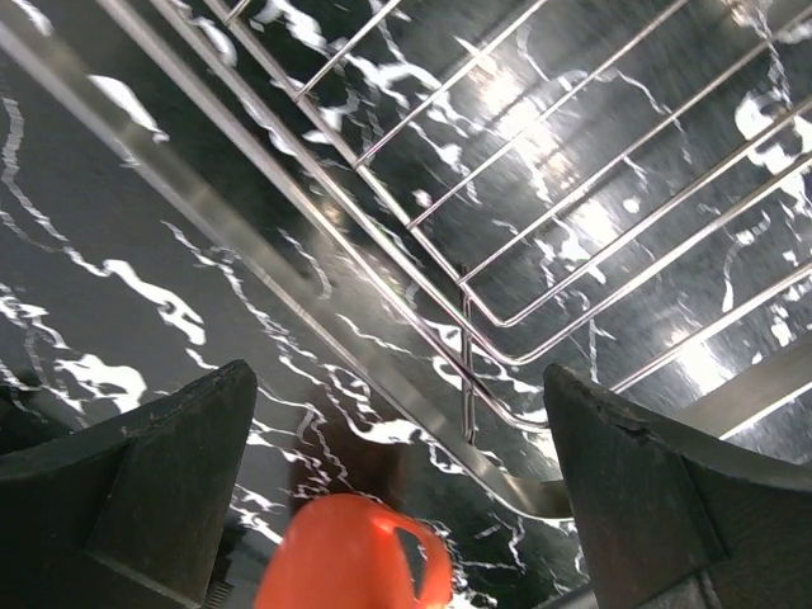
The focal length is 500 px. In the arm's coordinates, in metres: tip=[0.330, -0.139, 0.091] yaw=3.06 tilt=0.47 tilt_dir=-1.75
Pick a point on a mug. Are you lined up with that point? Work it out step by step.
Mug: pixel (349, 558)
Where the gripper would land: (395, 282)
Gap right in the image ≈ -0.021 m
Gap up in the image ≈ -0.118 m
Image right, in the arm's axes = (cos(yaw), sin(yaw)) = (cos(3.06), sin(3.06)) = (-0.997, 0.082)
Image up, in the arm's axes = (-sin(yaw), cos(yaw)) = (-0.082, -0.997)
Move = gap right · image right + gap up · image up = -0.021 · (-0.997, 0.082) + (-0.118) · (-0.082, -0.997) = (0.031, 0.116) m
Target = tip + move = (0.330, -0.139) + (0.031, 0.116) = (0.361, -0.023) m
Distance to move = √(0.031² + 0.116²) = 0.120 m
Lined up (within 0.02 m)? 0.120 ≥ 0.02, so no
